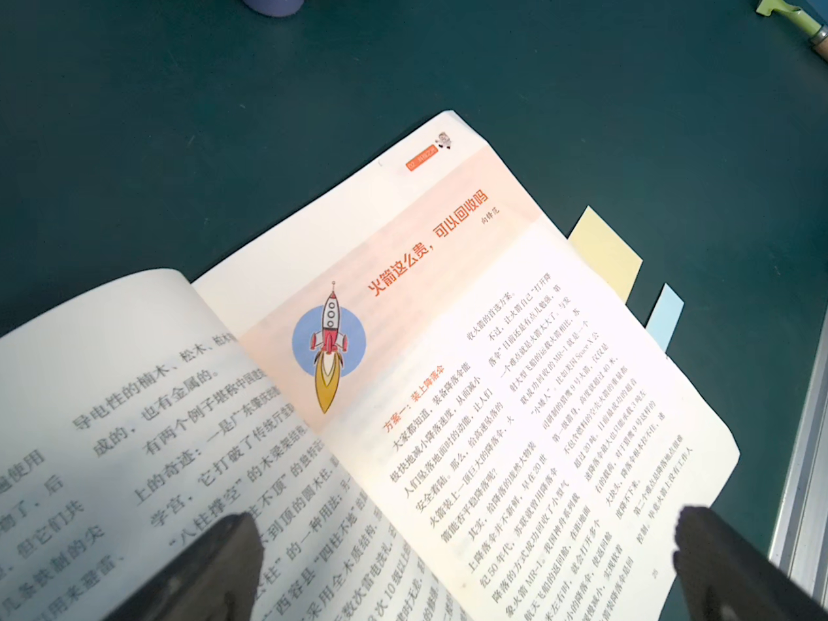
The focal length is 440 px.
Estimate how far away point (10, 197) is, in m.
0.163
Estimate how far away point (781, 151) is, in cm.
38.3
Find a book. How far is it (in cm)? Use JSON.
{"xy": [400, 386], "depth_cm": 19.2}
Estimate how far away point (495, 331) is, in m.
0.218
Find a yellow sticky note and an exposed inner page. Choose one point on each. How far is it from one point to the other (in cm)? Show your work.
Yellow sticky note: pixel (596, 241), depth ~ 26.6 cm
Exposed inner page: pixel (474, 372), depth ~ 20.8 cm
Offset in the image plane ~ 9.5 cm
Depth offset = 26.6 - 20.8 = 5.8 cm
Total distance = sqrt(offset in the image plane**2 + depth offset**2) = sqrt(9.5**2 + 5.8**2) = 11.1 cm
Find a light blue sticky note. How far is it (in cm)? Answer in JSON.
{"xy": [661, 323], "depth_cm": 26.8}
